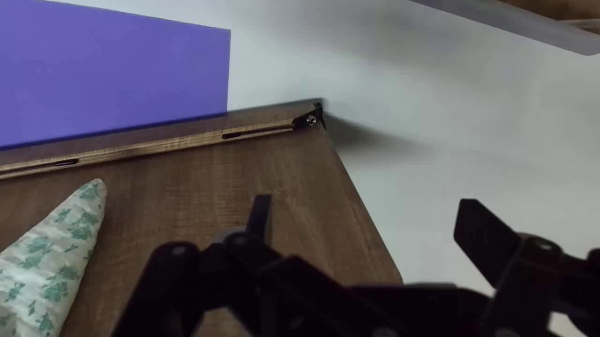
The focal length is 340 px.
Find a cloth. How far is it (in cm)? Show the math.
Pixel: (51, 266)
Endpoints: (12, 243), (84, 271)
Size in the image = √((84 − 12)² + (271 − 243)²) = 77 px
True size ≈ 6.0 cm
Depth = focal length × true size ÷ size in the image = 340 × 6.0 ÷ 77 = 26.5 cm
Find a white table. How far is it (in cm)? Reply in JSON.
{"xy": [422, 126], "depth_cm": 50.0}
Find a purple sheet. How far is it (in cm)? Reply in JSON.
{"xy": [117, 70], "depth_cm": 38.9}
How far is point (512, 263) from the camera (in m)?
0.097
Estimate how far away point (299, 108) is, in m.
0.425
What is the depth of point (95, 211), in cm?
29.9
